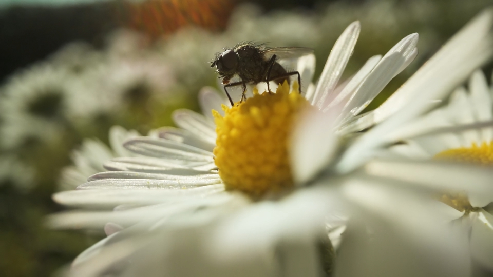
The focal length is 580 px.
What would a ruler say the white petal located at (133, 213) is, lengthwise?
About 1.0 centimetres.

